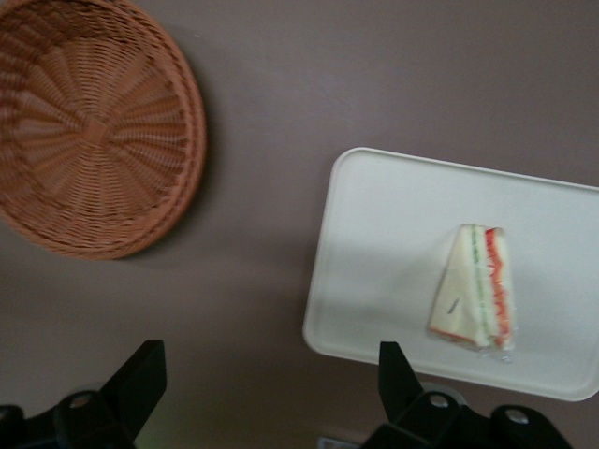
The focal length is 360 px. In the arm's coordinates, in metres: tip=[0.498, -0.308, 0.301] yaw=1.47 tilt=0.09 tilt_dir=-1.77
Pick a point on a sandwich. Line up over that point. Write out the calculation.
Sandwich: pixel (475, 299)
Where the gripper would land: (311, 234)
Error right in the picture: about 0.173 m
Error up in the picture: about -0.056 m
Picture right, in the arm's axes = (cos(yaw), sin(yaw)) = (cos(1.47), sin(1.47)) = (0.101, 0.995)
Picture up, in the arm's axes = (-sin(yaw), cos(yaw)) = (-0.995, 0.101)
Move = error right * picture right + error up * picture up = 0.173 * (0.101, 0.995) + (-0.056) * (-0.995, 0.101) = (0.073, 0.166) m
New position = tip + move = (0.498, -0.308) + (0.073, 0.166) = (0.571, -0.142) m
Length of the move = sqrt(0.073^2 + 0.166^2) = 0.181 m
Lined up to begin with (within 0.02 m)? 0.181 >= 0.02, so no
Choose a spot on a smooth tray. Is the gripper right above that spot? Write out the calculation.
Smooth tray: pixel (374, 234)
Where the gripper would land: (311, 234)
Error right in the picture: about 0.077 m
Error up in the picture: about 0.000 m
Picture right, in the arm's axes = (cos(yaw), sin(yaw)) = (cos(1.47), sin(1.47)) = (0.101, 0.995)
Picture up, in the arm's axes = (-sin(yaw), cos(yaw)) = (-0.995, 0.101)
Move = error right * picture right + error up * picture up = 0.077 * (0.101, 0.995) + 0.000 * (-0.995, 0.101) = (0.008, 0.077) m
New position = tip + move = (0.498, -0.308) + (0.008, 0.077) = (0.506, -0.231) m
Length of the move = sqrt(0.008^2 + 0.077^2) = 0.077 m
Lined up (within 0.02 m)? 0.077 >= 0.02, so no
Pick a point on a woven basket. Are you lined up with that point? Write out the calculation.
Woven basket: pixel (89, 122)
Where the gripper would land: (311, 234)
Error right in the picture: about -0.266 m
Error up in the picture: about 0.141 m
Picture right, in the arm's axes = (cos(yaw), sin(yaw)) = (cos(1.47), sin(1.47)) = (0.101, 0.995)
Picture up, in the arm's axes = (-sin(yaw), cos(yaw)) = (-0.995, 0.101)
Move = error right * picture right + error up * picture up = -0.266 * (0.101, 0.995) + 0.141 * (-0.995, 0.101) = (-0.167, -0.250) m
New position = tip + move = (0.498, -0.308) + (-0.167, -0.250) = (0.331, -0.558) m
Length of the move = sqrt((-0.167)^2 + (-0.250)^2) = 0.301 m
Lined up (within 0.02 m)? 0.301 >= 0.02, so no
